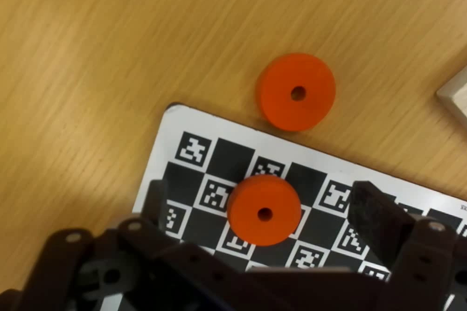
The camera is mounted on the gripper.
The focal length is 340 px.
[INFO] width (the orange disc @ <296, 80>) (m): 0.04
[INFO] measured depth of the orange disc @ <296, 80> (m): 0.16
